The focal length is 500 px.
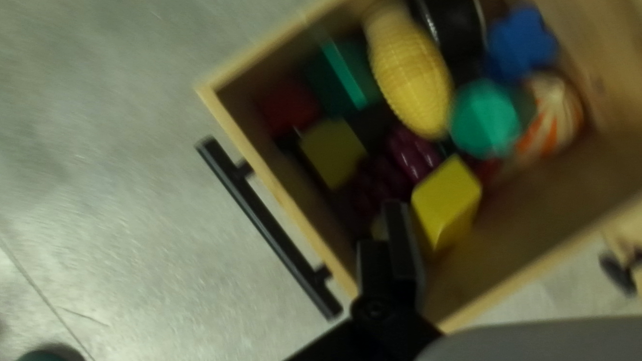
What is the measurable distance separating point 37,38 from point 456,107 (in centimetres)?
28.0

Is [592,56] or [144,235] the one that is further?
[144,235]

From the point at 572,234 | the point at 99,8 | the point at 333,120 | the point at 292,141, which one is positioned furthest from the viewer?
the point at 99,8

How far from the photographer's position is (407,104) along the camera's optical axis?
0.29m

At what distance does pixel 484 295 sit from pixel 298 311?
7.05 inches

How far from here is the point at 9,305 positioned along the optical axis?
14.19 inches

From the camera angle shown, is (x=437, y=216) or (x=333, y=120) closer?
(x=437, y=216)

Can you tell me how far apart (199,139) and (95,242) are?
104mm

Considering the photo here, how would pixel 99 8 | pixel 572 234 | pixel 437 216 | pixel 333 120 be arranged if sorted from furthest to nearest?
pixel 99 8, pixel 333 120, pixel 437 216, pixel 572 234

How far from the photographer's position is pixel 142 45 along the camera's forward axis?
1.149 ft

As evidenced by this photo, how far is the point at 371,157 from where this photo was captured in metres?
0.31

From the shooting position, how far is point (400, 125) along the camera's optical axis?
1.048 ft

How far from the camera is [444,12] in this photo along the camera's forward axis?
28.6 cm

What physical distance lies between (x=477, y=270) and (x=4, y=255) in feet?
1.05

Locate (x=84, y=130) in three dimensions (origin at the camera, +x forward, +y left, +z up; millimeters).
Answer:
(353, 162, 34)

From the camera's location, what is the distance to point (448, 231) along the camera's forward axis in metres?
0.26

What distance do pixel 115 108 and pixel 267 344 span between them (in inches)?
7.85

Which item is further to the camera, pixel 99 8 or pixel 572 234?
pixel 99 8

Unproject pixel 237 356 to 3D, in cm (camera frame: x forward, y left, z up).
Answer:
(36.8, 6.2, -13.0)

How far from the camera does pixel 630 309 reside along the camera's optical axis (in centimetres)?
37.1

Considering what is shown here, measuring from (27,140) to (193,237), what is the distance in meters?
0.13

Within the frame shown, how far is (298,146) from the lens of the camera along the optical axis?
0.33 meters

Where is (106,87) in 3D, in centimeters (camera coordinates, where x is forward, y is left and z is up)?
(35.1, 14.6, 6.3)
